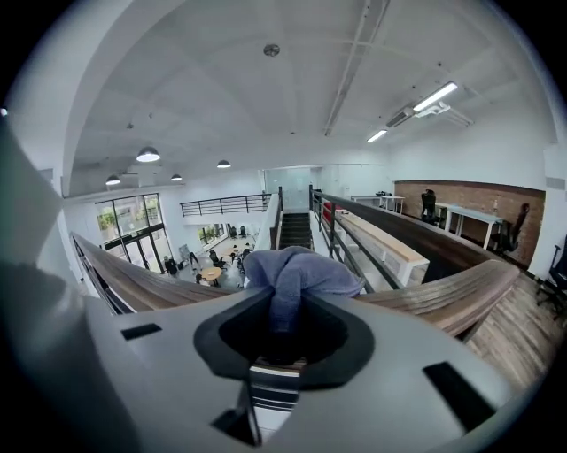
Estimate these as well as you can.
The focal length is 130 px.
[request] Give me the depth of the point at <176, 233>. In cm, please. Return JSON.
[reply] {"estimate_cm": 678.7}
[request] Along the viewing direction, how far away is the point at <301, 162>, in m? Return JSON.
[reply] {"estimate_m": 5.691}
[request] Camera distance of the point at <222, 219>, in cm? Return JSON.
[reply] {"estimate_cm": 690.6}
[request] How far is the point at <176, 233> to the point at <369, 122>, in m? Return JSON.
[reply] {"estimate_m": 10.903}
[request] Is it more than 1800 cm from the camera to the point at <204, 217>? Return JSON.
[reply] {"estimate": false}
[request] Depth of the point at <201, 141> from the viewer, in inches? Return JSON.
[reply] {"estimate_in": 177.7}
